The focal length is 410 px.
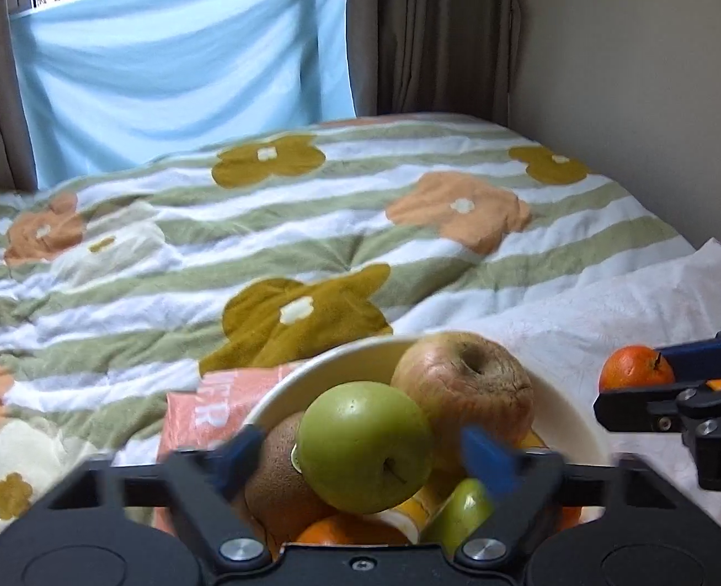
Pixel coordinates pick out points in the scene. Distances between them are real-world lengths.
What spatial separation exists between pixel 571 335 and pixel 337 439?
22.9 centimetres

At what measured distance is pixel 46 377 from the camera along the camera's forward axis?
0.495 meters

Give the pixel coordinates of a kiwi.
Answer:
(278, 479)

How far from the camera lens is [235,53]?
1.143 meters

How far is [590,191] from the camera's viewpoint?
812mm

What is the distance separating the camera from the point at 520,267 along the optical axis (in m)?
0.663

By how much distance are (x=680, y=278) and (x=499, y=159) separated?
0.707 metres

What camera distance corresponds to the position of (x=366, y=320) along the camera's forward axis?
21.70 inches

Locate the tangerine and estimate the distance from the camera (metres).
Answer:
(634,368), 0.141 metres

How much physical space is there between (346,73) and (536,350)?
1.332 m

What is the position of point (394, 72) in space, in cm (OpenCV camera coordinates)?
(11.1, -75.9, 125.9)

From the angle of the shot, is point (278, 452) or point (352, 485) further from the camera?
point (278, 452)

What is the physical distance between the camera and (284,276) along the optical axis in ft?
2.096

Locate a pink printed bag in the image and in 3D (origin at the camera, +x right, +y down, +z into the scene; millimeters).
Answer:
(207, 413), at (-94, 72, 231)

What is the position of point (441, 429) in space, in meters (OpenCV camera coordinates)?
(0.035, 0.058, 0.167)

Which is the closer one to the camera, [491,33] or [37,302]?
[37,302]

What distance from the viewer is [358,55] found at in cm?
119.4

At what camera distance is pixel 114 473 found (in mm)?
79

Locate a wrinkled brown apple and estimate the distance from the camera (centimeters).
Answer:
(463,379), 17.6 centimeters

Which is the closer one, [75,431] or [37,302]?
[75,431]

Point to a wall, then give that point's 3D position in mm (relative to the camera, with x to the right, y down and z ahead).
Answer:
(676, 120), at (783, -463, 739)

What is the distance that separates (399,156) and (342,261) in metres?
0.403

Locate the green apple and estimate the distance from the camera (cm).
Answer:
(367, 446), 12.5 cm
